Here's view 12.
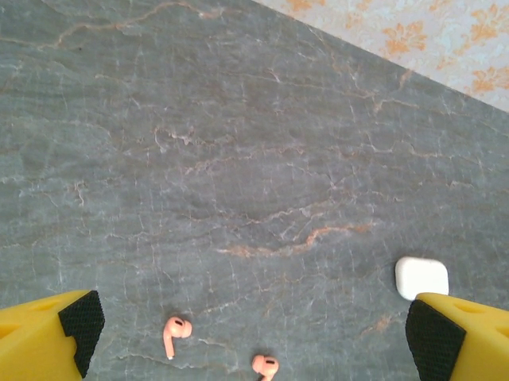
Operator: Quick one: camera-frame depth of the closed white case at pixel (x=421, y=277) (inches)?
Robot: 12.7 in
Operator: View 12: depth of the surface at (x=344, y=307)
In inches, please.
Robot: 12.3 in
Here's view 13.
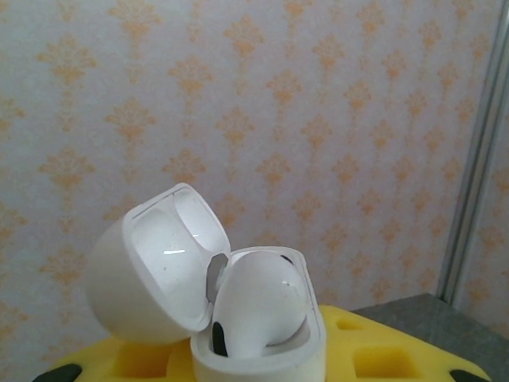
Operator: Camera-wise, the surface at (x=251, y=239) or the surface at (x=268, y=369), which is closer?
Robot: the surface at (x=268, y=369)
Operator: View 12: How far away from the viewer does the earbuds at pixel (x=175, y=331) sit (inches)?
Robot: 10.1 in
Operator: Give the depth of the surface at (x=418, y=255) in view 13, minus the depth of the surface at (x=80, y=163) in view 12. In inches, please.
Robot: 21.3 in
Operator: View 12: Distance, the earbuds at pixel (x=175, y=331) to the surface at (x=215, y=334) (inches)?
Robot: 1.5 in
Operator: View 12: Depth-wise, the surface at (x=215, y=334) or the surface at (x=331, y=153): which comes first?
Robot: the surface at (x=215, y=334)
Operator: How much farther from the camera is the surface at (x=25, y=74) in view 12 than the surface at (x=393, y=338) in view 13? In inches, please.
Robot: 8.8 in
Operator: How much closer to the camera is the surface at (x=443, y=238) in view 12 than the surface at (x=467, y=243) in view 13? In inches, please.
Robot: 18.2 in
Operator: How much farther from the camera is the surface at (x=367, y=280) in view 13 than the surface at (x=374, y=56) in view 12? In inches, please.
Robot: 13.5 in
